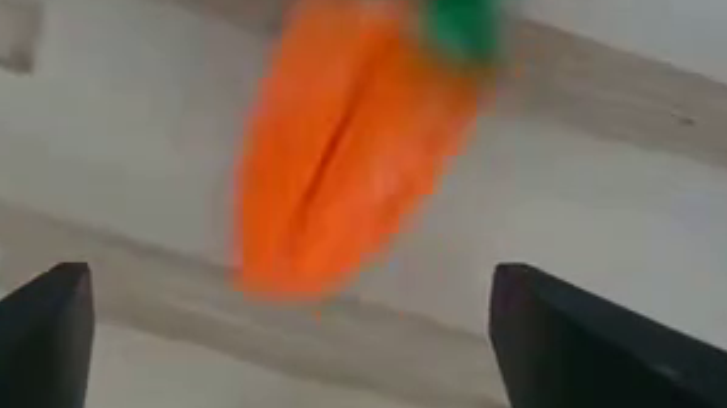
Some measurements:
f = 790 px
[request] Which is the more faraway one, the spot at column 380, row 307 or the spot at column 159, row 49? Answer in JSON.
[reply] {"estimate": "spot at column 380, row 307"}
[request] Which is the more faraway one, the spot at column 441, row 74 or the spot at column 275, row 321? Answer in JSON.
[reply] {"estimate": "spot at column 275, row 321"}
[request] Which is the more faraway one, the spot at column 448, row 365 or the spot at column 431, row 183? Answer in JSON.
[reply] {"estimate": "spot at column 448, row 365"}
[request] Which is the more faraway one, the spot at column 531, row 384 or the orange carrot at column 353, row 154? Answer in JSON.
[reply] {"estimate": "orange carrot at column 353, row 154"}
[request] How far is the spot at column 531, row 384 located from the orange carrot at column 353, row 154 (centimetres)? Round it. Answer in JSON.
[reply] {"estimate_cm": 7}
